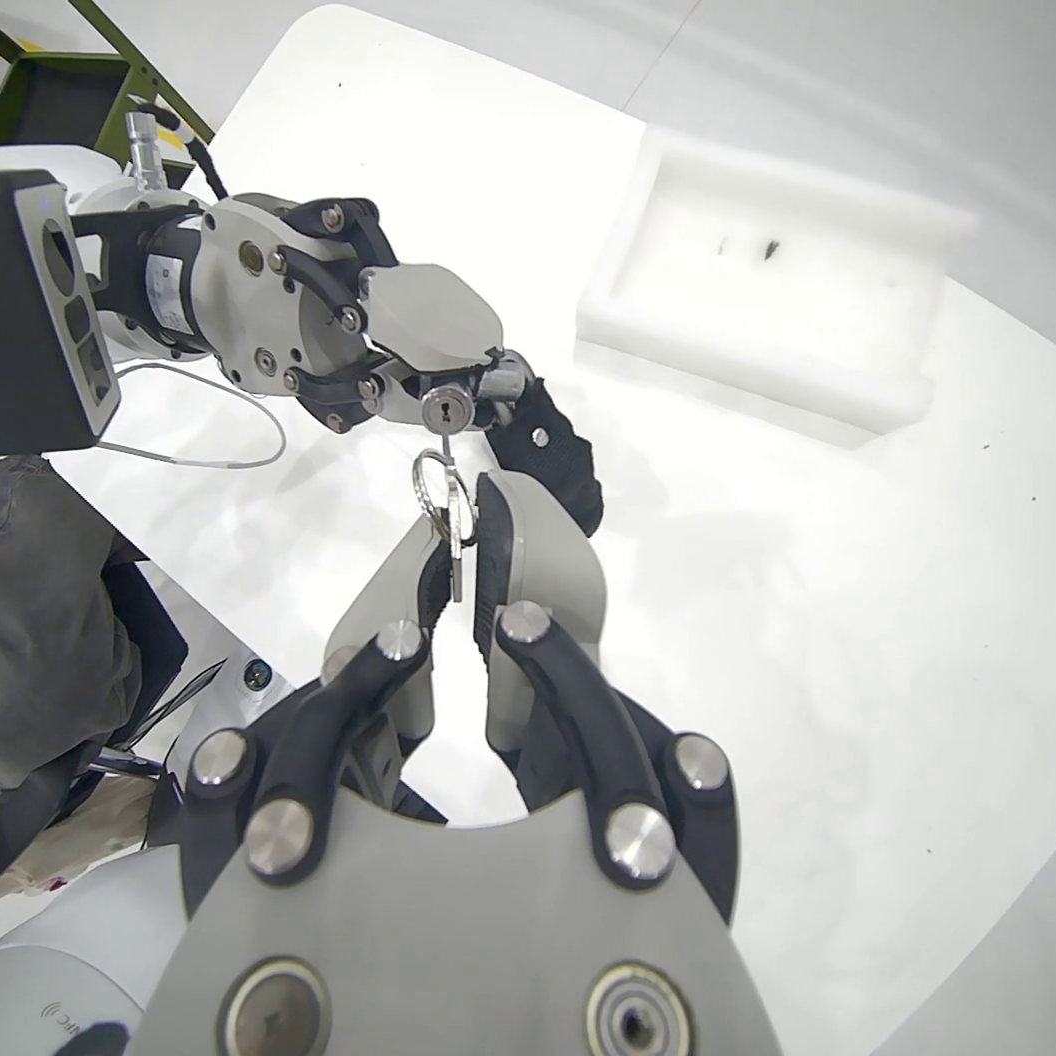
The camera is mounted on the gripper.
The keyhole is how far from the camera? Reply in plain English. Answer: Depth: 18.1 cm.
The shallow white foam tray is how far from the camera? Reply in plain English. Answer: Depth: 36.7 cm.
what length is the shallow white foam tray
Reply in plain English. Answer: It's about 25.6 cm long.
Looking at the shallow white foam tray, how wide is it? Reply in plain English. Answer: About 16.7 cm across.
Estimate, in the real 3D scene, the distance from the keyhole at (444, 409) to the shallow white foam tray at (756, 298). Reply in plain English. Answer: Around 32.3 cm.
